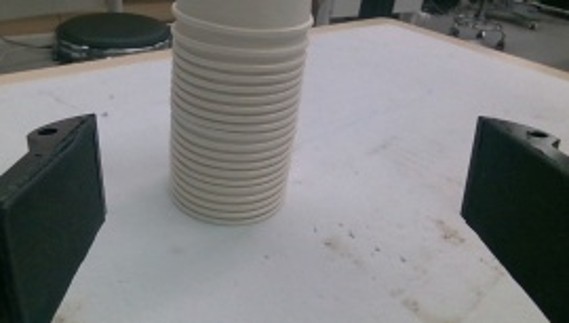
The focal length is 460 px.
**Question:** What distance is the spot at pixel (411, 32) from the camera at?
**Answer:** 70.1 cm

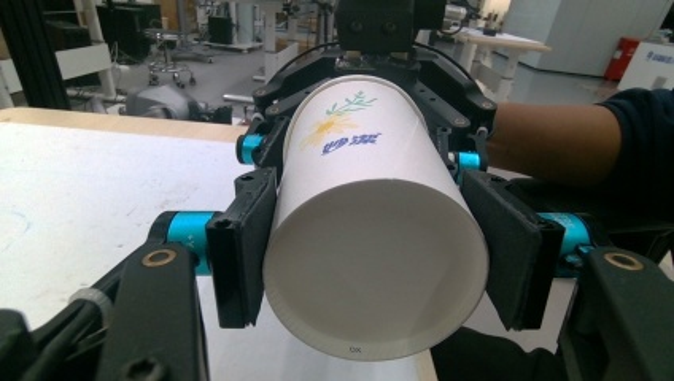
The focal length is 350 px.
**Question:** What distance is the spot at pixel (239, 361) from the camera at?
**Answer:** 20.1 cm

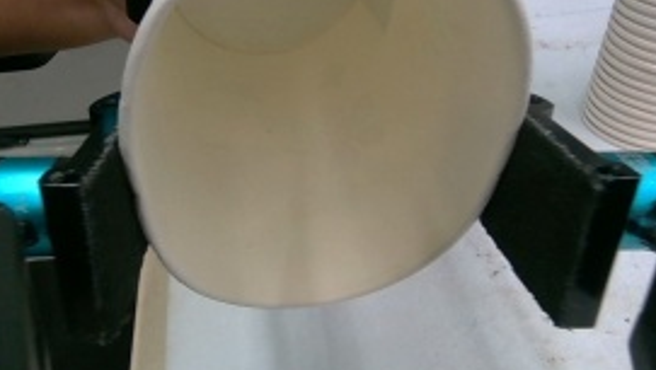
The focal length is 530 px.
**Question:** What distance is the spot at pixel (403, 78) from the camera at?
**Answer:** 11.7 cm

